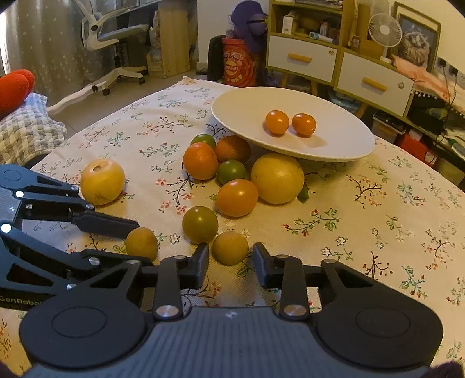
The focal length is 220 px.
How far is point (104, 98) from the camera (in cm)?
134.7
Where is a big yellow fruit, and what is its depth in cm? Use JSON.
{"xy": [102, 179], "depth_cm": 17.6}
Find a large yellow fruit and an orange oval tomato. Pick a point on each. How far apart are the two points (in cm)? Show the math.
Large yellow fruit: pixel (278, 177), depth ≈ 18.3 cm
Orange oval tomato: pixel (238, 197), depth ≈ 17.6 cm
Gap in the image plane ≈ 3.9 cm
Depth gap = 18.3 - 17.6 = 0.7 cm
Total distance = √(gap in the image plane² + depth gap²) = √(3.9² + 0.7²) = 4.0 cm
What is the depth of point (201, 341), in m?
0.042
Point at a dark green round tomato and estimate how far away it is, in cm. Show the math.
Position in the image: (231, 169)
Opposite edges: (216, 175), (244, 167)
Span in the image = √((244 - 216)² + (175 - 167)²) = 29 px
Actual span ≈ 2.8 cm
Distance = focal length · actual span / span in the image = 220 · 2.8 / 29 = 21.2 cm
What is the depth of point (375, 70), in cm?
67.6
